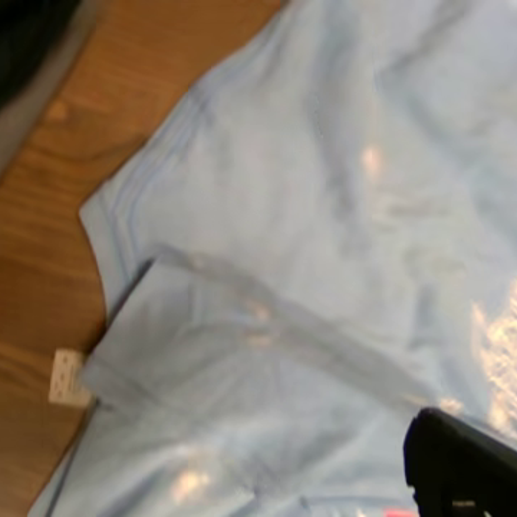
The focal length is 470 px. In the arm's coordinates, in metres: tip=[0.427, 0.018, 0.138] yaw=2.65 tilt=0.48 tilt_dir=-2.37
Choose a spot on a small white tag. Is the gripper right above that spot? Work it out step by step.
Small white tag: pixel (69, 376)
Where the gripper would land: (144, 326)
Offset right in the image: about -0.037 m
Offset up in the image: about -0.024 m
Image right, in the arm's axes = (cos(yaw), sin(yaw)) = (cos(2.65), sin(2.65)) = (-0.882, 0.472)
Image up, in the arm's axes = (-sin(yaw), cos(yaw)) = (-0.472, -0.882)
Move = offset right * image right + offset up * image up = -0.037 * (-0.882, 0.472) + (-0.024) * (-0.472, -0.882) = (0.044, 0.004) m
Goal = tip + move = (0.427, 0.018) + (0.044, 0.004) = (0.471, 0.022) m
Distance to move = sqrt(0.044^2 + 0.004^2) = 0.044 m
Lined up (within 0.02 m)? 0.044 >= 0.02, so no
